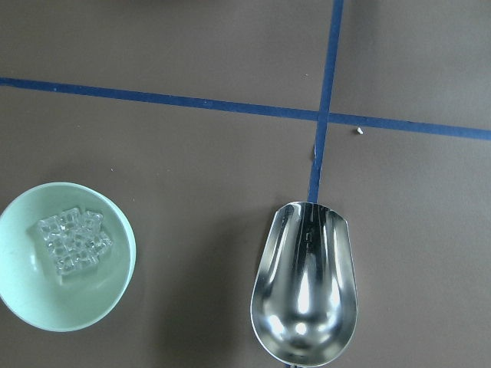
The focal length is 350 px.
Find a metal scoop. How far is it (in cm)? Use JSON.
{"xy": [304, 290], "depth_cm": 33.7}
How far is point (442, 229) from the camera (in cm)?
35.5
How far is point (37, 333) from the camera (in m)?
0.38
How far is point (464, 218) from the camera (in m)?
0.35
